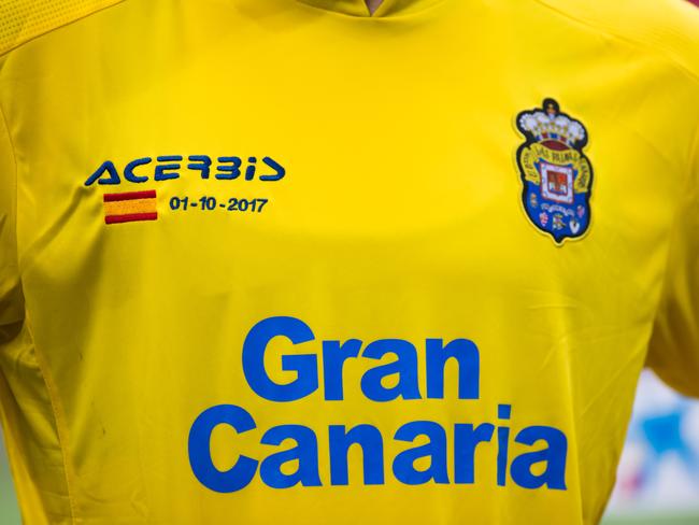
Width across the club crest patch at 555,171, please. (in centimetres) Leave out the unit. 4.5
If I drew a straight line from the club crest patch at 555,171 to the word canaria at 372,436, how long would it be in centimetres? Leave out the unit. 20.2
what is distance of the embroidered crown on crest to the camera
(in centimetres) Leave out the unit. 106.9
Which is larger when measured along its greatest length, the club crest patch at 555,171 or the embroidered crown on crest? club crest patch
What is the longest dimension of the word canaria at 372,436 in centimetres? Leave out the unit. 21.6
